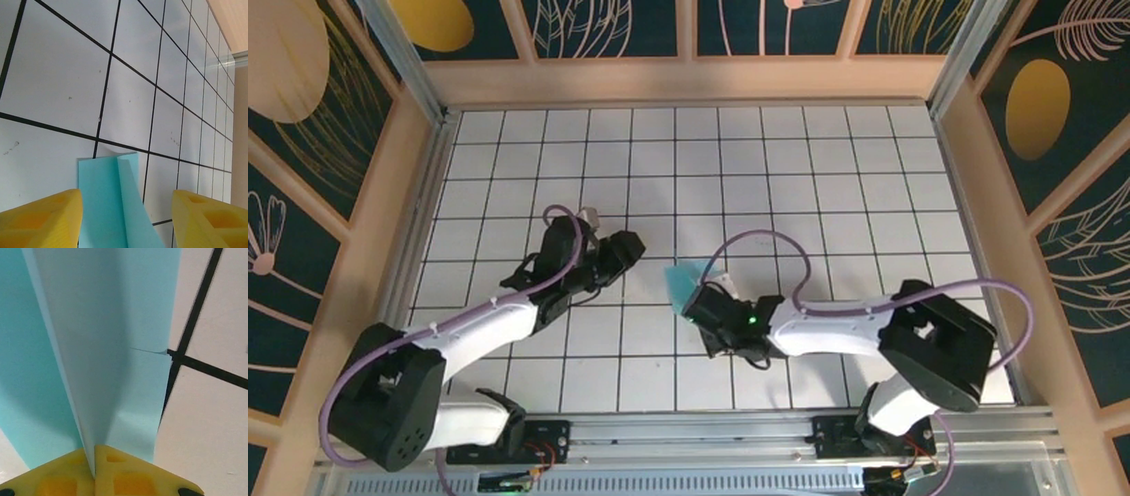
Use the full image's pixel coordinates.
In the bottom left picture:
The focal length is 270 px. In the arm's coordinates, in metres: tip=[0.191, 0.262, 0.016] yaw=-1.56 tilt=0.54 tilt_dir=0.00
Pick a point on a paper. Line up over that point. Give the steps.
Paper: at (95, 301)
Going straight down, the gripper lands at: (93, 455)
Error right in the image ~ 0.002 m
Error up in the image ~ 0.060 m
Image right, in the arm's axes = (cos(yaw), sin(yaw)) = (cos(-1.56), sin(-1.56)) = (0.011, -1.000)
Image up, in the arm's axes = (-sin(yaw), cos(yaw)) = (1.000, 0.011)
Move = error right * image right + error up * image up = 0.002 * (0.011, -1.000) + 0.060 * (1.000, 0.011) = (0.060, -0.001) m
New position = tip + move = (0.191, 0.262) + (0.060, -0.001) = (0.251, 0.261) m
Length of the move = sqrt(0.060**2 + (-0.001)**2) = 0.060 m
Already lined up (within 0.02 m)? 0.060 >= 0.02, so no
